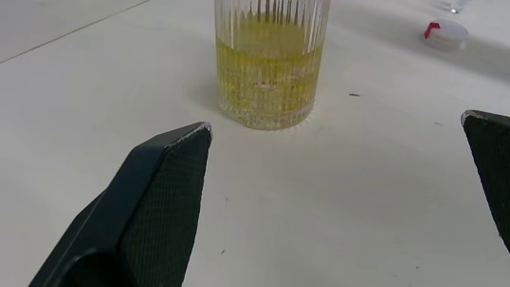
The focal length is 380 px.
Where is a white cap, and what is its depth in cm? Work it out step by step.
Position in the image: (446, 35)
Edges: (426, 28), (467, 42)
Apparent span = sqrt((467 - 426)^2 + (42 - 28)^2) = 43 px
Physical span ≈ 4.0 cm
Depth = focal length * physical span / apparent span = 380 * 4.0 / 43 = 35.3 cm
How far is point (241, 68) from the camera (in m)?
0.226
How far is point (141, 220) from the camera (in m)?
0.062
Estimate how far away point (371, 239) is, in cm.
18.5
